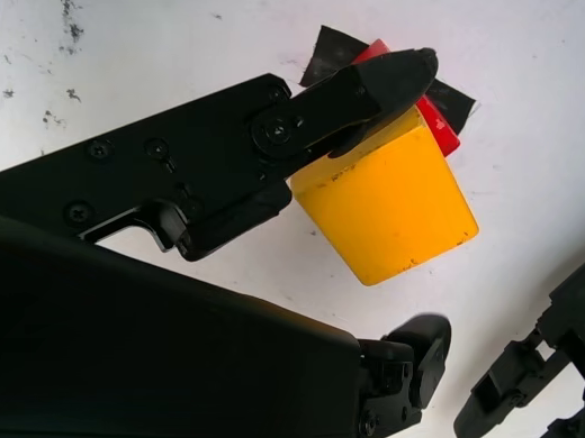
Can you tell how far the spot at pixel column 74, row 188 is from the camera?
Answer:
Approximately 75 millimeters.
Please tell me the depth of the spot at pixel column 557, row 227 as seen from the camera.
Answer:
Approximately 280 millimeters.
camera-to-spot at pixel column 366, row 293 minus camera-to-spot at pixel column 545, row 36?
Answer:
Approximately 104 millimeters.
